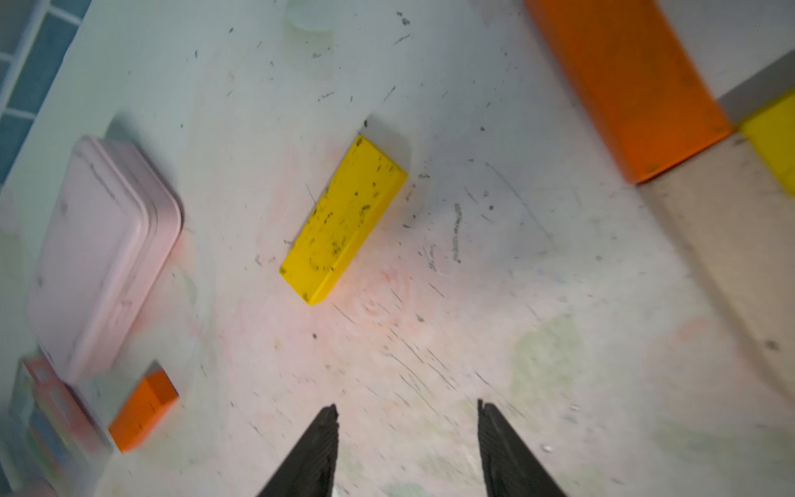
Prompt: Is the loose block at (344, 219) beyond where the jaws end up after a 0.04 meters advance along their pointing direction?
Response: yep

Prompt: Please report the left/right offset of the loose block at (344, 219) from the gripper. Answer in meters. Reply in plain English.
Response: Just about 0.032 meters to the left.

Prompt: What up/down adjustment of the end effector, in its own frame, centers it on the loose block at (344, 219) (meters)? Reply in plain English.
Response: 0.037 meters up.

